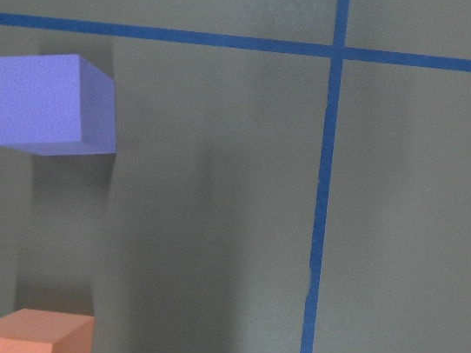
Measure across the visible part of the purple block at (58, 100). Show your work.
True size ≈ 7.4 cm
Opposite edges: (58, 55), (58, 154)
Apparent size = 154 - 55 = 99 px
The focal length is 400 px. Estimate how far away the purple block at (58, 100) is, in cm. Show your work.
Distance = focal length × true size / apparent size = 400 × 7.4 / 99 = 29.9 cm
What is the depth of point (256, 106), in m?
0.334
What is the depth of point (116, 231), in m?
0.332
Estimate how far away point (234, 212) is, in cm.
33.3
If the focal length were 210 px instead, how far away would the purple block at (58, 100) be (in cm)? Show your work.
Distance = focal length × true size / apparent size = 210 × 7.4 / 99 = 15.7 cm
